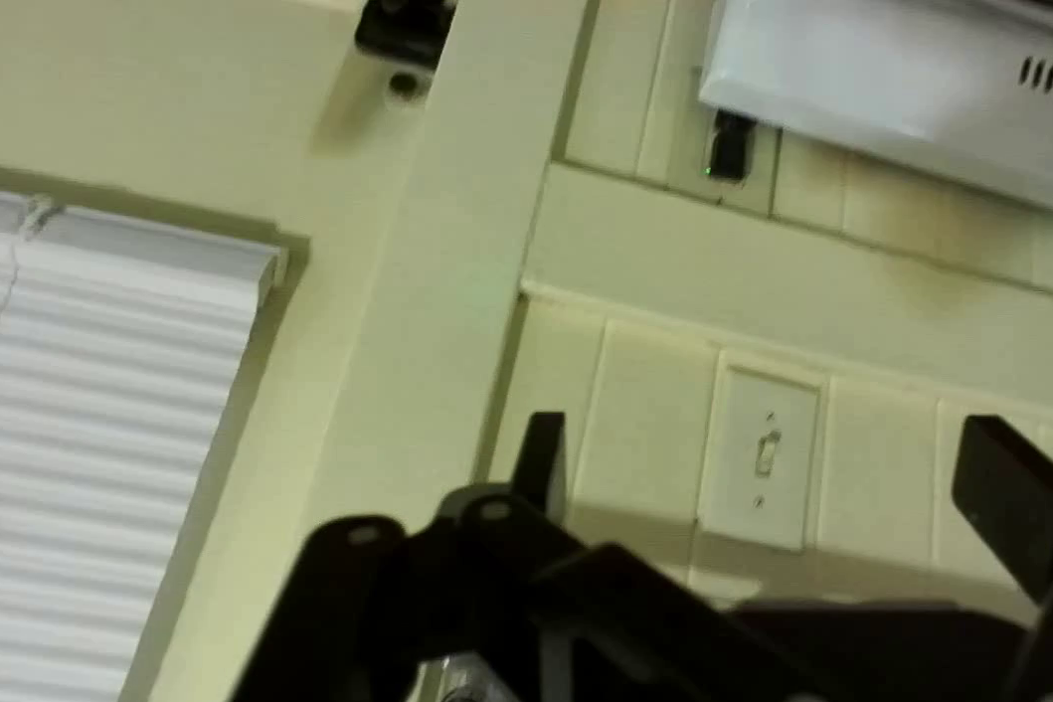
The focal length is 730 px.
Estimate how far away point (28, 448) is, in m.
0.479
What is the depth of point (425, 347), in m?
0.481
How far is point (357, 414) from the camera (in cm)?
45.5
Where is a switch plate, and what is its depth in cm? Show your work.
Location: (763, 434)
Edge pixels: (748, 541), (773, 370)
Apparent size = √((773 - 748)² + (541 - 370)²) = 173 px
Actual size ≈ 12.0 cm
Distance = focal length × actual size / apparent size = 730 × 12.0 / 173 = 50.6 cm
